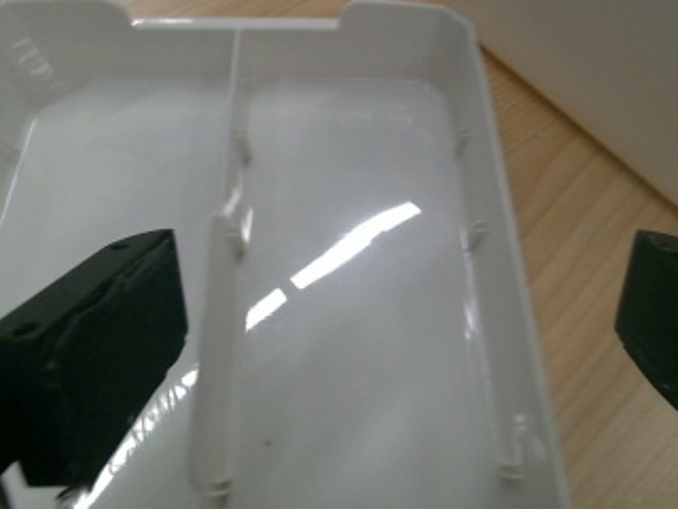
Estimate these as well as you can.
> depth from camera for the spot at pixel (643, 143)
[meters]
0.155 meters
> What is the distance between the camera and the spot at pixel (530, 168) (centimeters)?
17.2 centimeters
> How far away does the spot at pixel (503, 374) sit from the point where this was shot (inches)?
5.6 inches
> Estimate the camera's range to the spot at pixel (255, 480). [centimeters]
13.2 centimeters
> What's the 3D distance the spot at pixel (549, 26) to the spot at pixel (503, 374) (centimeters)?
12.4 centimeters
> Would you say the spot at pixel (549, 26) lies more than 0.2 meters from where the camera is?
nope
